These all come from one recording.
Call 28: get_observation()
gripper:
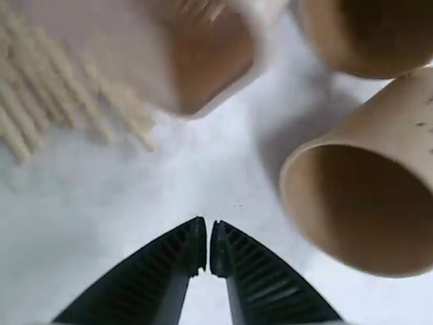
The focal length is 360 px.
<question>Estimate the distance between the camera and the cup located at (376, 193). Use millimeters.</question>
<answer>204</answer>
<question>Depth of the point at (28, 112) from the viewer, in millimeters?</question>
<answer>141</answer>
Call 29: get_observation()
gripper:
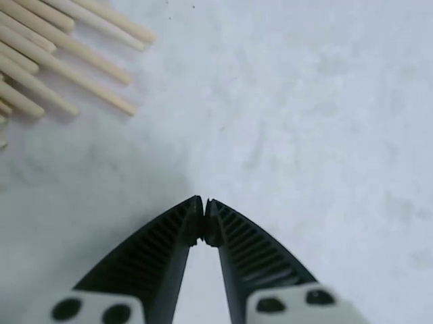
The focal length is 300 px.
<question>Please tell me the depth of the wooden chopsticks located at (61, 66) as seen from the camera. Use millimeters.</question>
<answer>128</answer>
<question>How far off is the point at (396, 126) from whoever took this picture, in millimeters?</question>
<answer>168</answer>
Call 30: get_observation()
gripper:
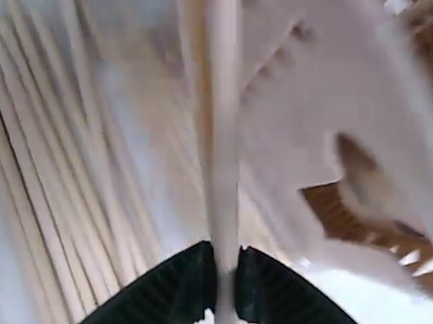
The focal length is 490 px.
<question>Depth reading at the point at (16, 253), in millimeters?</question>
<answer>218</answer>
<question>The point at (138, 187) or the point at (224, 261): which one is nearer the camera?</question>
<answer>point at (224, 261)</answer>
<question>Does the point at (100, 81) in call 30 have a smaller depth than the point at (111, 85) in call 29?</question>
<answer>No.</answer>
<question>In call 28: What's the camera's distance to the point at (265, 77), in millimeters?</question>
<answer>189</answer>
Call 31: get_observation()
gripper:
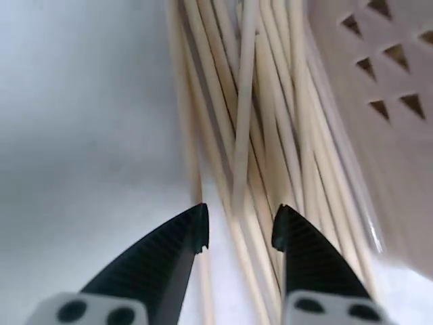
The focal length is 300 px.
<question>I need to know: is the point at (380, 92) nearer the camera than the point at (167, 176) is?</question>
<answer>Yes.</answer>
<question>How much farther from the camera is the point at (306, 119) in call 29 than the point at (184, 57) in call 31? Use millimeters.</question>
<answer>24</answer>
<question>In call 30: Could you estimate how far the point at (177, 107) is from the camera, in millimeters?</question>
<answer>228</answer>
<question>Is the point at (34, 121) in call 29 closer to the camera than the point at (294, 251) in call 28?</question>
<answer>Yes.</answer>
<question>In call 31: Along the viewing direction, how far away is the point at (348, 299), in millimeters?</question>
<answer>76</answer>
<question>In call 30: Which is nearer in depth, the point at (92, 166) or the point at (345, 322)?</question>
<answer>point at (345, 322)</answer>
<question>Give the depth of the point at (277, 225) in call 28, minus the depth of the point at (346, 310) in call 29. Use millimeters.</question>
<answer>111</answer>
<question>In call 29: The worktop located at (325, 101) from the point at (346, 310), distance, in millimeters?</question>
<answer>113</answer>
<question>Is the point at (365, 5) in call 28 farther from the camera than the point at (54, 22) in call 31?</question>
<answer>Yes.</answer>
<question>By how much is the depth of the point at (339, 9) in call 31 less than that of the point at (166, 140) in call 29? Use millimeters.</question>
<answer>25</answer>
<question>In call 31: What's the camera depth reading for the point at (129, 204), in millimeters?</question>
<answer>136</answer>
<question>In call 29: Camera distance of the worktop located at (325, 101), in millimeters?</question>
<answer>160</answer>
